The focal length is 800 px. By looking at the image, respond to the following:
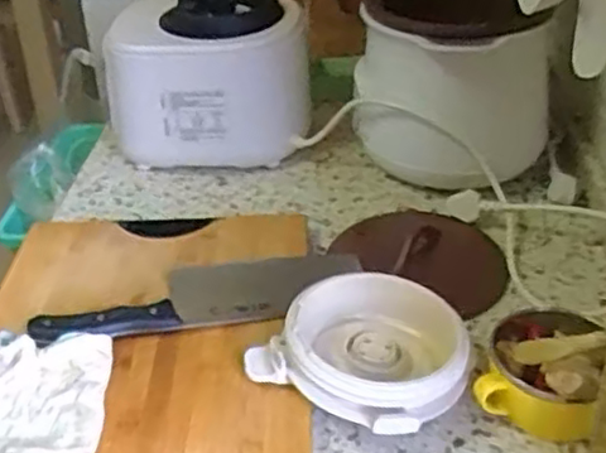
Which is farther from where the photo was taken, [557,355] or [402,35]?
[402,35]

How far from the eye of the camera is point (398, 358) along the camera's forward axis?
2.127ft

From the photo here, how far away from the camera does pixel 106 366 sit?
0.654 metres

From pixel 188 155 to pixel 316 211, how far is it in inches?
6.93

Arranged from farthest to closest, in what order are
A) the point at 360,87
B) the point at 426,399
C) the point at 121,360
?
the point at 360,87 > the point at 121,360 > the point at 426,399

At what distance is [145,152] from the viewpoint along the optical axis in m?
0.956

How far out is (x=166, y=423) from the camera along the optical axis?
0.618 metres

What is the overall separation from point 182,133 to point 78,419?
0.396 meters

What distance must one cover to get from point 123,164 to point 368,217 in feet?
1.023

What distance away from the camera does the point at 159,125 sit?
0.914 meters

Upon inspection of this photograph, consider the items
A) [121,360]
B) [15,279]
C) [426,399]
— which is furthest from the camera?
[15,279]

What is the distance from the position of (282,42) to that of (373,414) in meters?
0.483

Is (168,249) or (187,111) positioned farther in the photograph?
(187,111)

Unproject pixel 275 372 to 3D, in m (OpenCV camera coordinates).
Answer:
(-0.022, 0.112, 0.631)

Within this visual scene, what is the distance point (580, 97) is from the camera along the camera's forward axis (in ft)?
2.888

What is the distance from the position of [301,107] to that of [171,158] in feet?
0.545

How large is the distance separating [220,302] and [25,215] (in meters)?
0.382

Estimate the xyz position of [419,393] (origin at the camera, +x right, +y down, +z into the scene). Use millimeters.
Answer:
(81, 116, 580)

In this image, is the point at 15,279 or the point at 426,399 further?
the point at 15,279

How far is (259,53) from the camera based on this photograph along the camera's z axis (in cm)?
89.1

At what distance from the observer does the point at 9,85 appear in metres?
2.706

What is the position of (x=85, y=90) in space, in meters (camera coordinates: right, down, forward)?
(-0.322, -0.201, 1.158)

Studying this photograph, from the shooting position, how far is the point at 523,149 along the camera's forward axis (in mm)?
895
